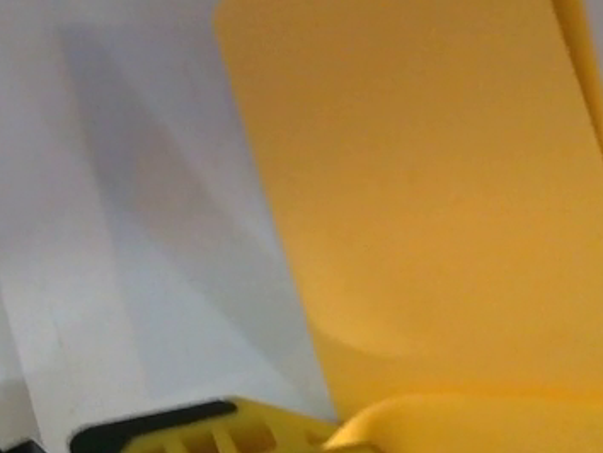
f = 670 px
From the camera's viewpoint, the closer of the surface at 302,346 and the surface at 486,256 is the surface at 486,256.
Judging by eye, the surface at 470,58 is 11.7 cm from the camera.
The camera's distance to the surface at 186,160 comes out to 22.7 cm.
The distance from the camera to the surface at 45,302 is 48.3 cm.
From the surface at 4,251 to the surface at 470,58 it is 53.9 cm.
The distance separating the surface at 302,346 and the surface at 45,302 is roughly 34.6 cm.
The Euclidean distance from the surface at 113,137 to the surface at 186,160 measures 6.9 cm.
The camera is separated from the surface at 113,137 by 28.3 cm.
